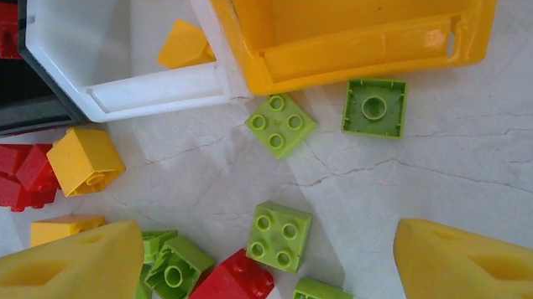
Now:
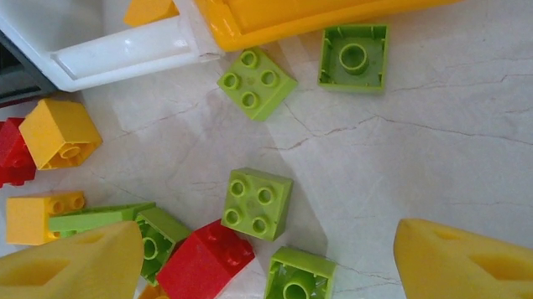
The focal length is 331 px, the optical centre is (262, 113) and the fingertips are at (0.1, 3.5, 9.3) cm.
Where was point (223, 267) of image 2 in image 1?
[249, 297]
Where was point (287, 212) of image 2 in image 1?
[307, 244]
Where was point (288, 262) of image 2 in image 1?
[310, 294]
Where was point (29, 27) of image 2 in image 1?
[69, 64]
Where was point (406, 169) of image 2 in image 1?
[419, 209]
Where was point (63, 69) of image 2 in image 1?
[97, 102]
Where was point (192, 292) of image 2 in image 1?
out of view
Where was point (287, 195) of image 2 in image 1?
[308, 229]
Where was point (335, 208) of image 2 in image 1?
[352, 243]
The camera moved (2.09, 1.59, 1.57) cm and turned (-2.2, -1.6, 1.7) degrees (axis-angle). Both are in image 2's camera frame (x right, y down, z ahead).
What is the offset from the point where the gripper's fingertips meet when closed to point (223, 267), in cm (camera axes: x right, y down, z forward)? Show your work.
Match in image 1: (249, 297)
Lens distortion: small
Without the rotation = (249, 297) rotated by (2.2, 1.6, -1.7) degrees = (264, 281)
Parallax in x = 264 − 223 = 41 px
Pixels from centre = 264 − 262 = 2 px
Depth = (focal length × move right − pixels from centre × move ahead) ÷ parallax = (331 × 2.09 − 2 × 1.57) ÷ 41 = (691.79 − 3.14) ÷ 41 = 688.65 ÷ 41 = 16.8 cm
Right of the camera = (x − centre x) × depth ÷ focal length = (223 − 262) × 16.8 ÷ 331 = -2.0 cm
Down from the camera = (y − centre y) × depth ÷ focal length = (267 − 113) × 16.8 ÷ 331 = 7.8 cm
From the fingertips = (right, down, depth) − fingertips = (-2.0, 7.8, 16.8) − (0.1, 3.5, 9.3) = (-2.1, 4.3, 7.5) cm
Between the fingers? no
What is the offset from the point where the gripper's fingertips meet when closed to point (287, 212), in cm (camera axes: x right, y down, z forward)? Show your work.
Match in image 1: (307, 244)
Lens distortion: small
Without the rotation = (307, 244) rotated by (2.2, 1.6, -1.7) degrees = (319, 229)
Parallax in x = 319 − 287 = 32 px
Pixels from centre = 319 − 262 = 57 px
Depth = (focal length × move right − pixels from centre × move ahead) ÷ parallax = (331 × 2.09 − 57 × 1.57) ÷ 32 = (691.79 − 89.49) ÷ 32 = 602.3 ÷ 32 = 18.8 cm
Right of the camera = (x − centre x) × depth ÷ focal length = (287 − 262) × 18.8 ÷ 331 = 1.4 cm
Down from the camera = (y − centre y) × depth ÷ focal length = (212 − 113) × 18.8 ÷ 331 = 5.6 cm
From the fingertips = (right, down, depth) − fingertips = (1.4, 5.6, 18.8) − (0.1, 3.5, 9.3) = (1.3, 2.1, 9.5) cm
Between the fingers? no
